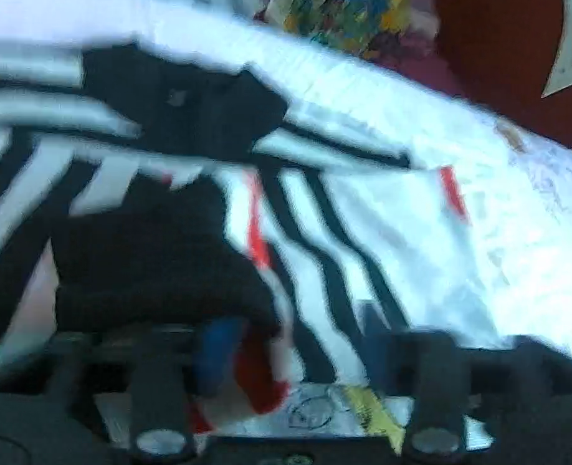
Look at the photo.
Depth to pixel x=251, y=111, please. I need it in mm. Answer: 316 millimetres
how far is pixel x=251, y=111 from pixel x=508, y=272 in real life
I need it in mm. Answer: 260 millimetres
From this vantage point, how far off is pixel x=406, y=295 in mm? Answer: 278 millimetres
